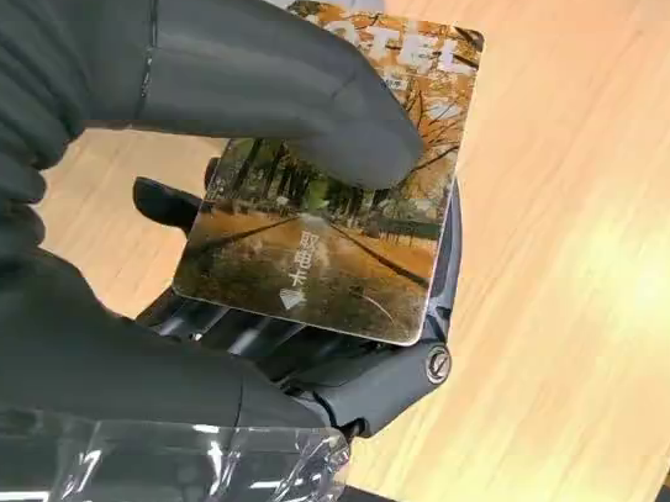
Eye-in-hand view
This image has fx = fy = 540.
I want to know how far point (485,137) is from point (579,222). I need it in centimeters. -> 10 cm
How far does the camera sit from point (485,137) (centimeters)? -> 29 cm
How far off is point (479,325) from whoever took this picture (centimeters)? -> 32 cm
Is point (579,222) in excess of 80 cm from the lens? -> No
farther from camera: point (90,232) than point (450,442)? -> No
Range to point (485,387) (centimeters)? -> 33 cm
